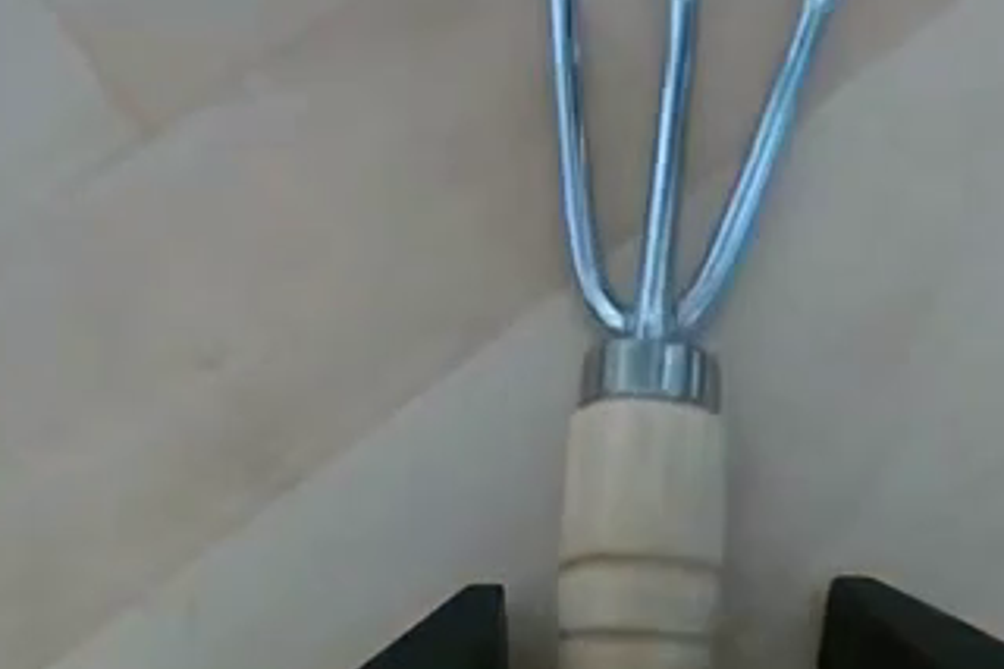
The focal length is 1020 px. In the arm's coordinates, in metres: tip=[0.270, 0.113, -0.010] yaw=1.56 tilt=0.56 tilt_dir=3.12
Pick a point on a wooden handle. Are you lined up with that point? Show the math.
Wooden handle: at (641, 585)
Spot straight below the gripper: (660, 613)
Offset right in the picture ≈ -0.003 m
Offset up in the picture ≈ 0.002 m
Picture right, in the arm's axes = (cos(yaw), sin(yaw)) = (cos(1.56), sin(1.56)) = (0.011, 1.000)
Picture up, in the arm's axes = (-sin(yaw), cos(yaw)) = (-1.000, 0.011)
Move = offset right × picture right + offset up × picture up = -0.003 × (0.011, 1.000) + 0.002 × (-1.000, 0.011) = (-0.002, -0.003) m
Goal = tip + move = (0.270, 0.113) + (-0.002, -0.003) = (0.268, 0.110) m
Distance to move = √((-0.002)² + (-0.003)²) = 0.004 m
Lined up (within 0.02 m)? 0.004 < 0.02, so yes
